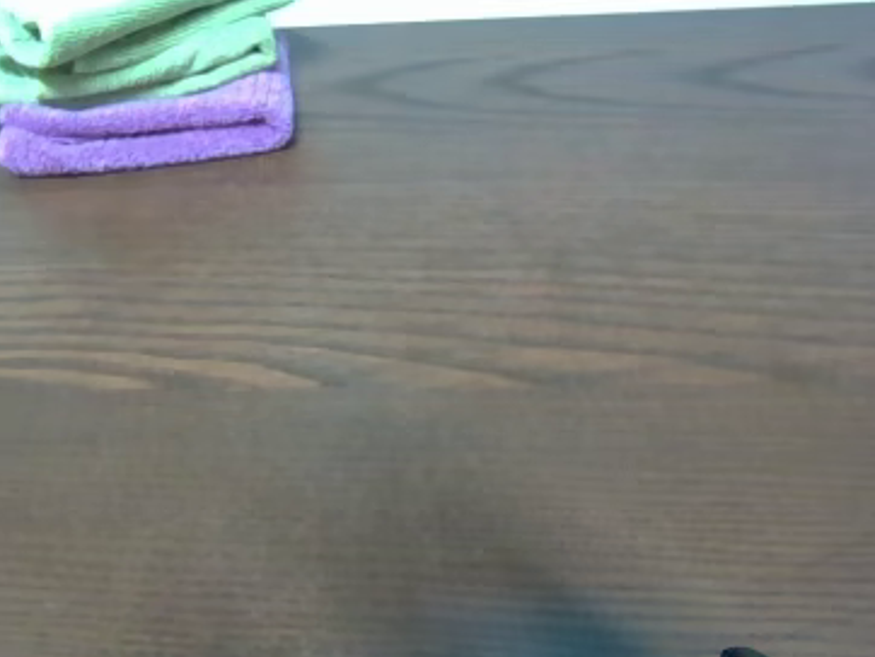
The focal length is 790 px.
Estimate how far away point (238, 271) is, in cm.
34.1
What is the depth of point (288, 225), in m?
0.36
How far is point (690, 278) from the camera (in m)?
0.32
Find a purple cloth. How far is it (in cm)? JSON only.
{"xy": [235, 121], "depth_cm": 40.5}
